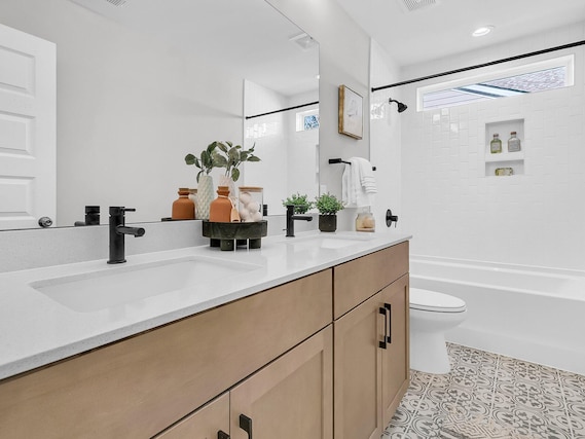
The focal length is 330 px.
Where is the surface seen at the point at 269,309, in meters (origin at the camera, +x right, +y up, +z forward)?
(-0.05, -0.21, 0.76)

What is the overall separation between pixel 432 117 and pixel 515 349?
90.1 inches

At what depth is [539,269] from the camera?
3.02m

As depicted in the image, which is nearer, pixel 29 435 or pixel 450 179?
pixel 29 435

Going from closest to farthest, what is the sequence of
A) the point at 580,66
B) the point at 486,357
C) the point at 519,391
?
1. the point at 519,391
2. the point at 486,357
3. the point at 580,66

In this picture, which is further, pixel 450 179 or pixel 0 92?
pixel 450 179

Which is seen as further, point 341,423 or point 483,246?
point 483,246

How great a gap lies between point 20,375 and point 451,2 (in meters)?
3.09

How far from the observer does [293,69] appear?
1.90 metres

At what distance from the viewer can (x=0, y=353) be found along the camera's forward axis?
0.37 metres

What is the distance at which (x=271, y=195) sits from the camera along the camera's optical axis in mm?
1774

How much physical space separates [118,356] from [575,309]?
2620 mm

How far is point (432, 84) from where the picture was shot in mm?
3545

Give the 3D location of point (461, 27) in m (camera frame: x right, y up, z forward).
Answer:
(1.38, 1.58, 2.81)

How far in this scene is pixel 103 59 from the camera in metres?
1.00

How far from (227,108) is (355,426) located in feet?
4.39

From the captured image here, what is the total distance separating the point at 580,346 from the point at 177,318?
2.57m

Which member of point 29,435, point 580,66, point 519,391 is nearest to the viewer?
point 29,435

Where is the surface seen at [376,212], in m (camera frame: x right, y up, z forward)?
(0.77, 0.07, 3.11)

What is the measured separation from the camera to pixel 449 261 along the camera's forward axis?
3427 mm

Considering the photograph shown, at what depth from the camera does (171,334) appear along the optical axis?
540 millimetres

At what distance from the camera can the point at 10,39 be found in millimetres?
809

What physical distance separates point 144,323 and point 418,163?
363 cm
